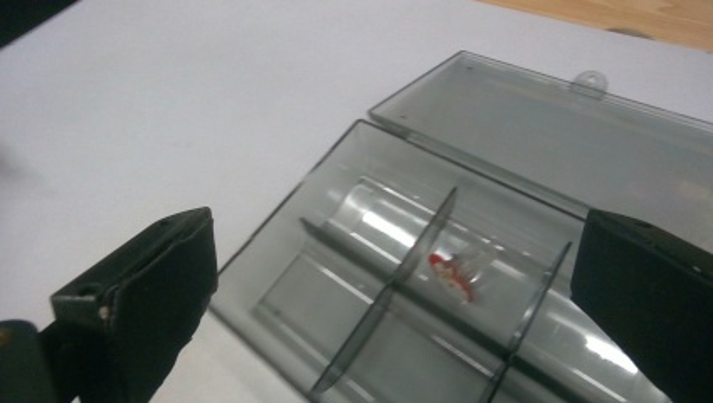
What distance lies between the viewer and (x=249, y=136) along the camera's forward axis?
10.68 inches

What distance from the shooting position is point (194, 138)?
28.0 cm

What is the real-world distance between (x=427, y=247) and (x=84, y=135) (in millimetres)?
297

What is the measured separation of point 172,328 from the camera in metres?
0.069

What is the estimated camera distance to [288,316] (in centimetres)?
19.5

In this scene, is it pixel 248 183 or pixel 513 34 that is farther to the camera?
pixel 513 34

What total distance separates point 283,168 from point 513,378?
0.591ft

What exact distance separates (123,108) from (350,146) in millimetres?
215

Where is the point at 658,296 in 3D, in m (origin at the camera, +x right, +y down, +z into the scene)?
(0.056, 0.018, 0.067)

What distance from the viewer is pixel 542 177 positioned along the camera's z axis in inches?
8.46

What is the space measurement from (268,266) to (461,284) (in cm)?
10.8

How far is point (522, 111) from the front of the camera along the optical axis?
0.797 feet

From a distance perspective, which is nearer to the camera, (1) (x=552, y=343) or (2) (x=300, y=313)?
(1) (x=552, y=343)

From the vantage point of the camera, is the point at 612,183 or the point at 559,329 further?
the point at 612,183

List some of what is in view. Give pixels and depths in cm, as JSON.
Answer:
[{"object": "box", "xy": [278, 219], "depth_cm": 22.7}]

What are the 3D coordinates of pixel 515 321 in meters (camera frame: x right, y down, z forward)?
(0.077, 0.058, 0.175)

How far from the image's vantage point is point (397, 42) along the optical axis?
0.990 ft

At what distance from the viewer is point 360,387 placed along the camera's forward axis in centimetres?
17.1
